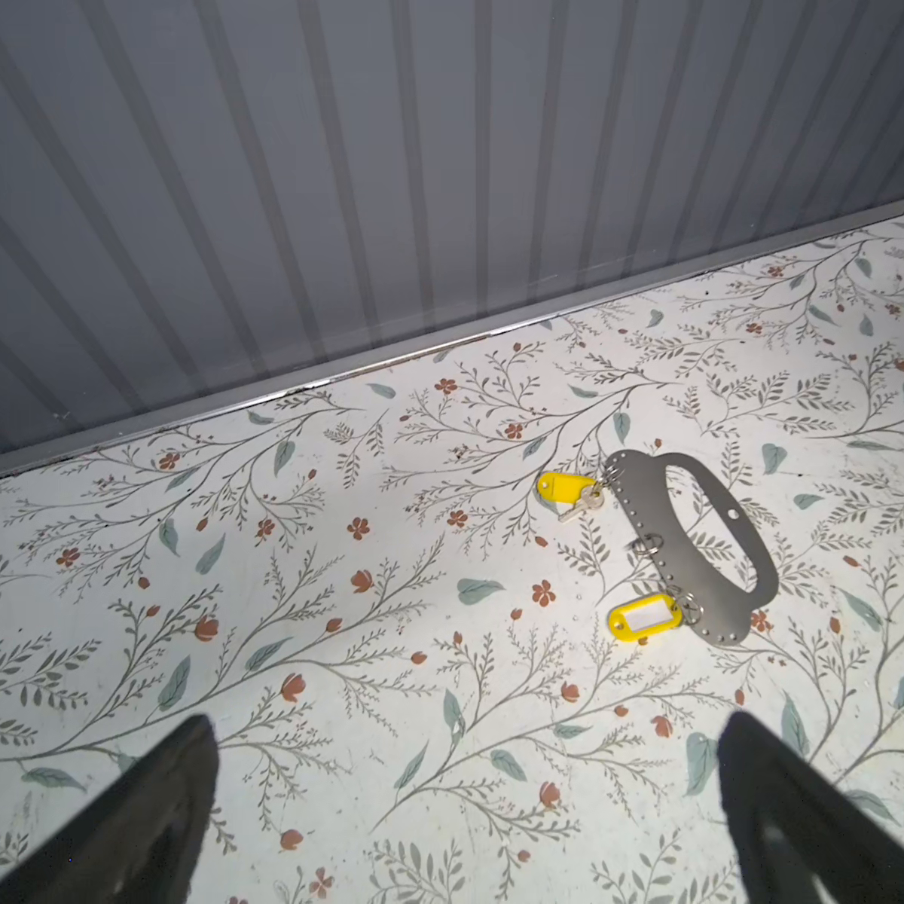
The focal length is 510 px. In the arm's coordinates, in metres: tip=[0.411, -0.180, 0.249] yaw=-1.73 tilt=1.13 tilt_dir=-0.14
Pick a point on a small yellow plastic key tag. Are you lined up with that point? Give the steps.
Small yellow plastic key tag: pixel (642, 616)
Going straight down, the gripper lands at: (479, 832)
Gap right in the image ≈ 0.112 m
Gap up in the image ≈ 0.109 m
Image right, in the arm's axes = (cos(yaw), sin(yaw)) = (cos(-1.73), sin(-1.73)) = (-0.159, -0.987)
Image up, in the arm's axes = (-sin(yaw), cos(yaw)) = (0.987, -0.159)
Move = gap right × image right + gap up × image up = 0.112 × (-0.159, -0.987) + 0.109 × (0.987, -0.159) = (0.090, -0.128) m
Goal = tip + move = (0.411, -0.180) + (0.090, -0.128) = (0.501, -0.308) m
Distance to move = √(0.090² + (-0.128)²) = 0.156 m
Lined up (within 0.02 m)? 0.156 ≥ 0.02, so no
